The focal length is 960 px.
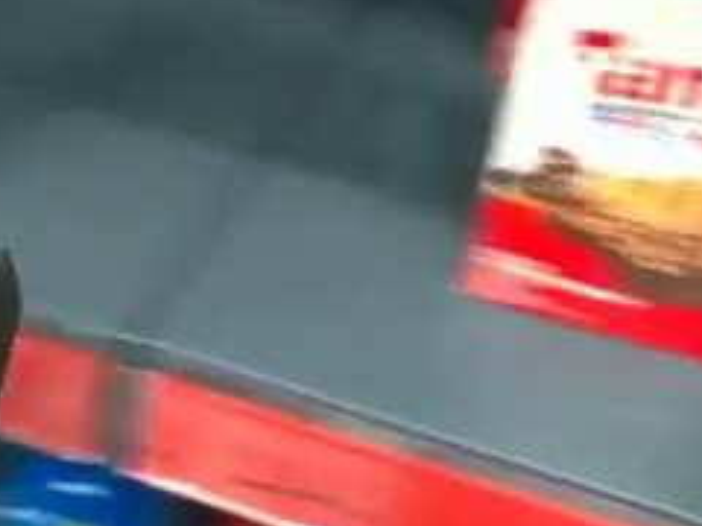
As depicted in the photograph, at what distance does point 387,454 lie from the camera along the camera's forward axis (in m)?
0.307

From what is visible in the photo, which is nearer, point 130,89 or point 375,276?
point 375,276

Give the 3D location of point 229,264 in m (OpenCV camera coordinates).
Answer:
(-0.046, 0.001, 0.364)

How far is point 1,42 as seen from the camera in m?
0.458

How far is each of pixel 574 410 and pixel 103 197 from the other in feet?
0.662

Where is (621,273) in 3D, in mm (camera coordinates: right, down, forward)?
(94, 4, 334)

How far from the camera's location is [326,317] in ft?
1.141

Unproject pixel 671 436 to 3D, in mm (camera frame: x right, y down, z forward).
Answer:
(108, 59, 322)

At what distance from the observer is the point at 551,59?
295 millimetres

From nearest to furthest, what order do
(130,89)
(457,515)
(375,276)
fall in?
(457,515) < (375,276) < (130,89)

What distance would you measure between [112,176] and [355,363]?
13.8cm

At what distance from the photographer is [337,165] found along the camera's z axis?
1.354 feet

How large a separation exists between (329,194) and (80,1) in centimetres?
18.6

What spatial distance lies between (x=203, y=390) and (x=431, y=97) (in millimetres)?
199

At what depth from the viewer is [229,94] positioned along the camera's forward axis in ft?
1.453

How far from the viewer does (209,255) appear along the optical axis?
0.366 metres

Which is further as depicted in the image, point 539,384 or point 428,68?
point 428,68

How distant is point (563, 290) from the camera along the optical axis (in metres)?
0.345

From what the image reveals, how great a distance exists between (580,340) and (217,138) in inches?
7.03

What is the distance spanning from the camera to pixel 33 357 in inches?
13.00

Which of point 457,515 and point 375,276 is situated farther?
point 375,276

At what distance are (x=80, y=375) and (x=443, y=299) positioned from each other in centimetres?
13.5

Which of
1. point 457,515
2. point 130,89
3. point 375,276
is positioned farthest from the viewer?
point 130,89
